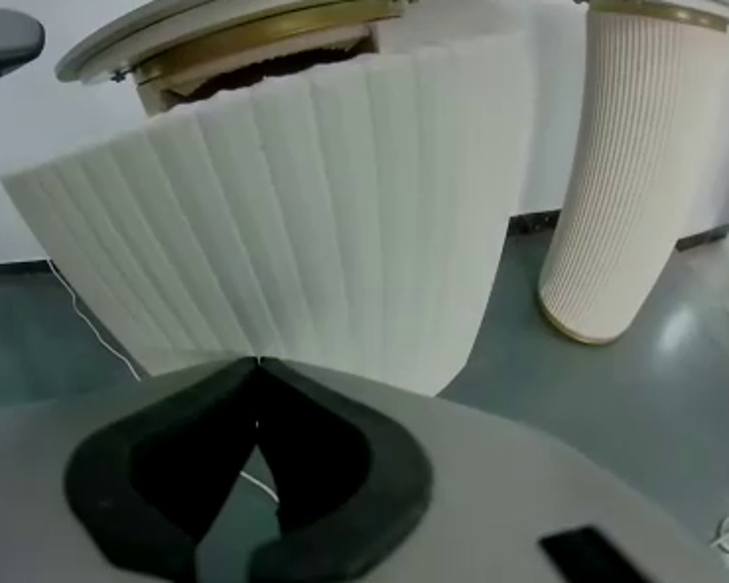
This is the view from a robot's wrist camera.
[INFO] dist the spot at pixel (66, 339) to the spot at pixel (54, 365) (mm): 118
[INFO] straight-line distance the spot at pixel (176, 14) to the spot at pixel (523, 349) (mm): 957
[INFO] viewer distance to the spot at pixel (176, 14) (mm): 113
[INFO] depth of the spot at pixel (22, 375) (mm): 689
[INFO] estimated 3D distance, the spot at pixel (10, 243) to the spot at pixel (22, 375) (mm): 853
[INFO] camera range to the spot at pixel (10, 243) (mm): 865
